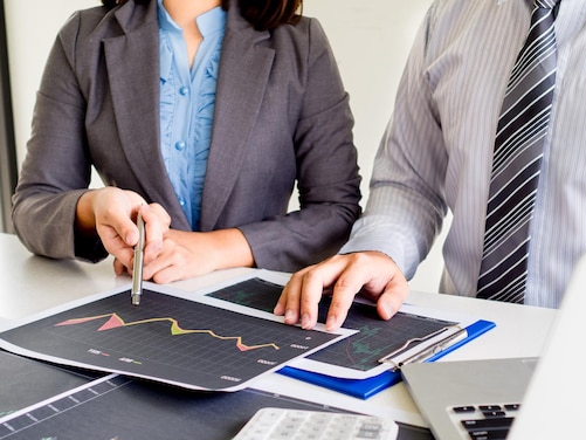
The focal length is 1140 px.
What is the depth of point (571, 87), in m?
1.249
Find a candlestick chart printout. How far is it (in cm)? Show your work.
Pixel: (358, 320)
Edge pixels: (208, 294), (452, 324)
Size in the image = √((452 - 208)² + (324 - 294)²) = 246 px
Physical size ≈ 23.5 cm
Depth = focal length × physical size / size in the image = 1140 × 23.5 / 246 = 108.9 cm
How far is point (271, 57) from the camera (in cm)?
151.3
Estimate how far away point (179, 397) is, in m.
0.939
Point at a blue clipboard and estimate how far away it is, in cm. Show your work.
Pixel: (383, 378)
Edge pixels: (280, 373), (495, 324)
Size in the image = √((495 - 280)² + (373 - 324)²) = 221 px
Physical size ≈ 18.7 cm
Depth = focal length × physical size / size in the image = 1140 × 18.7 / 221 = 96.5 cm
